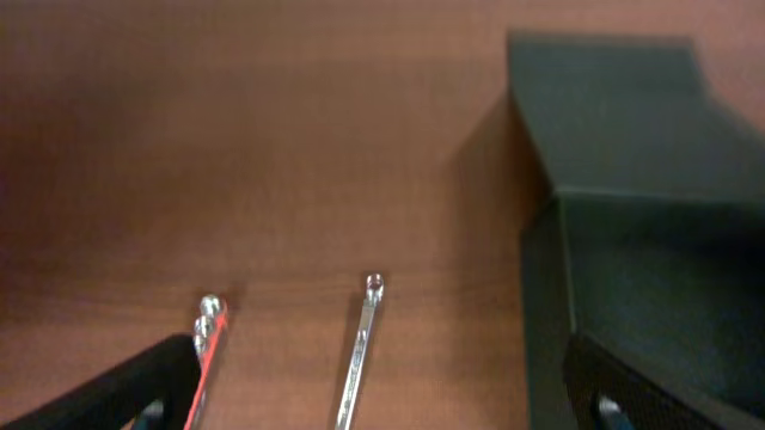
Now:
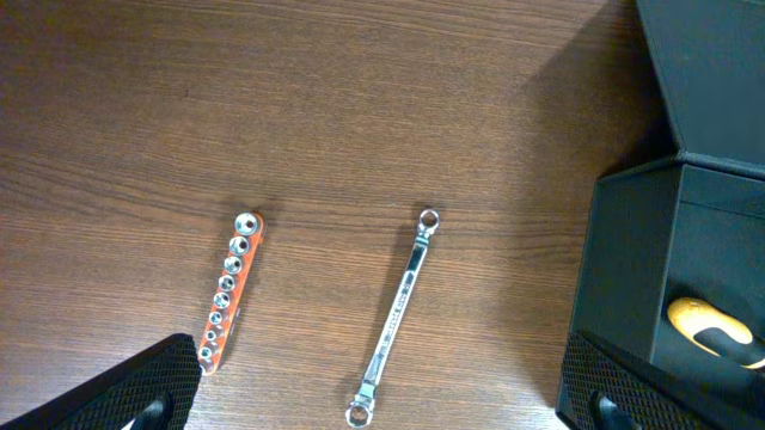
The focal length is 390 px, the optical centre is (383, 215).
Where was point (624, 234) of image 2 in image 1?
[541, 269]
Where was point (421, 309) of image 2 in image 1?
[378, 372]
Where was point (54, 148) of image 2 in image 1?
[48, 266]
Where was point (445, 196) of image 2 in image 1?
[388, 264]
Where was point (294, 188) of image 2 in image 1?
[256, 274]
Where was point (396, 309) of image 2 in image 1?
[352, 373]
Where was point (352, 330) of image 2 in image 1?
[313, 401]
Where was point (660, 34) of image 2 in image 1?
[534, 115]
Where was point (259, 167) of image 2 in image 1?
[225, 260]
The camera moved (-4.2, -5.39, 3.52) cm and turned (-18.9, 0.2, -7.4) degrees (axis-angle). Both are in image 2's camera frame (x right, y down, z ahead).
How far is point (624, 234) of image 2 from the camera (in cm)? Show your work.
Same point in image 1: (541, 269)
Lens distortion: small
Without the rotation = (541, 269) rotated by (18.9, -0.2, 7.4) degrees = (540, 160)
Disparity in x = 540 − 624 = -84 px
Pixels from centre = 540 − 383 = 157 px
Depth = (focal length × move right − pixels from centre × move ahead) / disparity = (390 × (-4.2) − 157 × 3.52) / (-84) = (-1638 − 552.64) / (-84) = -2190.64 / (-84) = 26.1 cm
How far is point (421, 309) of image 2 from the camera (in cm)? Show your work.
Same point in image 1: (378, 372)
Lens distortion: small
Without the rotation = (378, 372) rotated by (18.9, -0.2, 7.4) degrees = (366, 234)
Disparity in y = 234 − 309 = -75 px
Pixels from centre = 234 − 215 = 19 px
Depth = (focal length × move down − pixels from centre × move ahead) / disparity = (390 × (-5.39) − 19 × 3.52) / (-75) = (-2102.1 − 66.88) / (-75) = -2168.98 / (-75) = 28.9 cm
